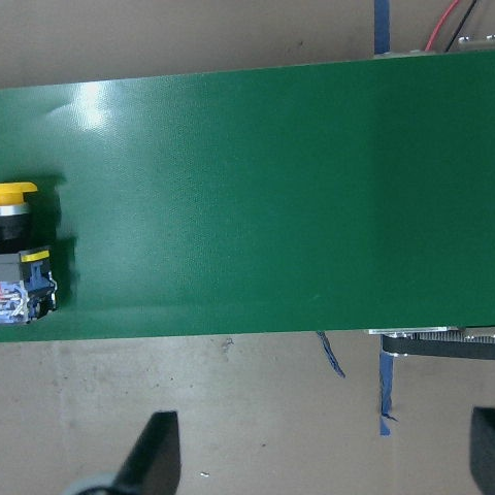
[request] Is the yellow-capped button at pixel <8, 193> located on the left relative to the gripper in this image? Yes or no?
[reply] Yes.
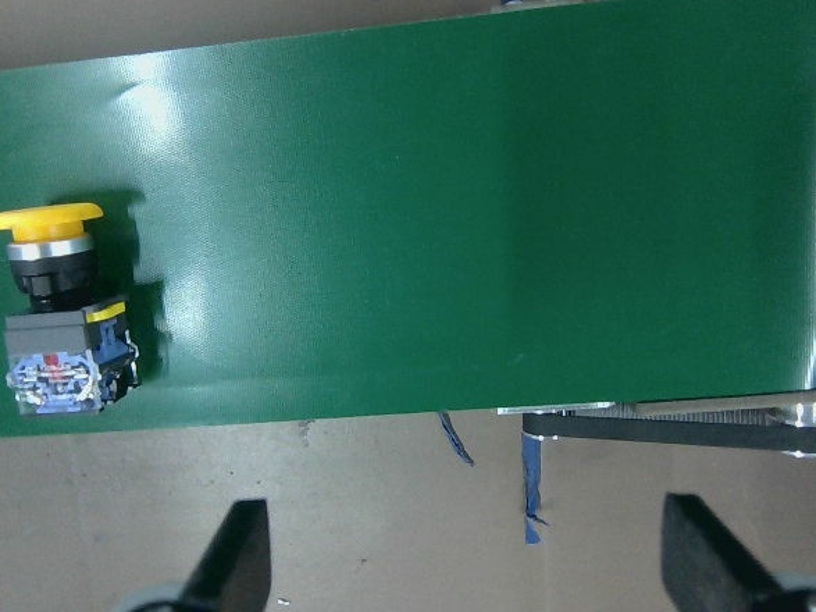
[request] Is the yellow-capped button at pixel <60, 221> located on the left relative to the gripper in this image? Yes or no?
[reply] Yes.
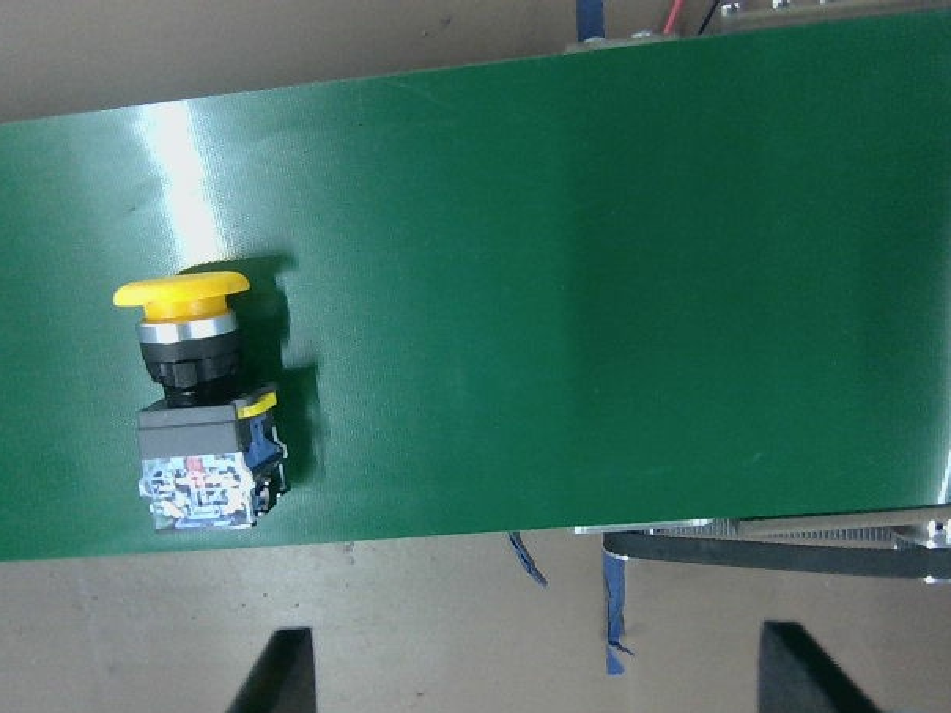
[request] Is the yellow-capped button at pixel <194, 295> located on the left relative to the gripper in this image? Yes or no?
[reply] Yes.
